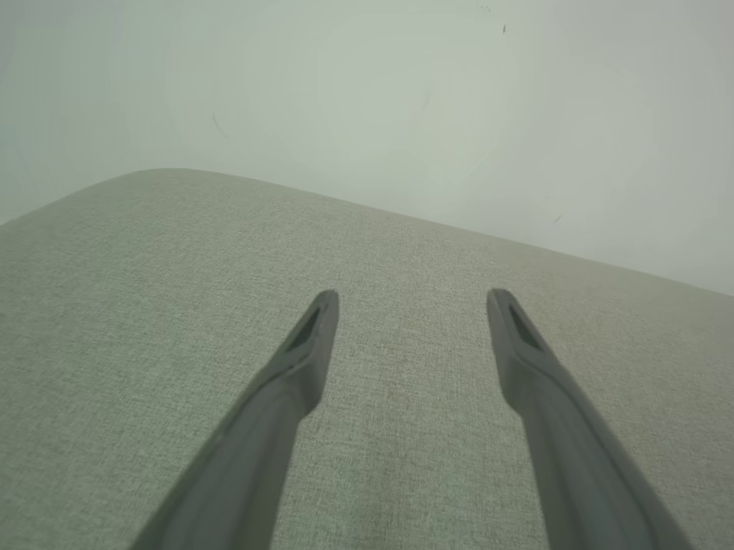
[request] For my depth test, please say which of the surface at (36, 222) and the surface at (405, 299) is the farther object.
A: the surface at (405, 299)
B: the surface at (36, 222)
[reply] B: the surface at (36, 222)
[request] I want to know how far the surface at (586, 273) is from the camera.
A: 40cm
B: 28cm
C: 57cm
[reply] A: 40cm
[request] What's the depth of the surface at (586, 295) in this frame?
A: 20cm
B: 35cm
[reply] B: 35cm
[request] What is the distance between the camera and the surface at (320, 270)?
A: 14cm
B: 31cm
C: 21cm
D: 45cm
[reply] B: 31cm
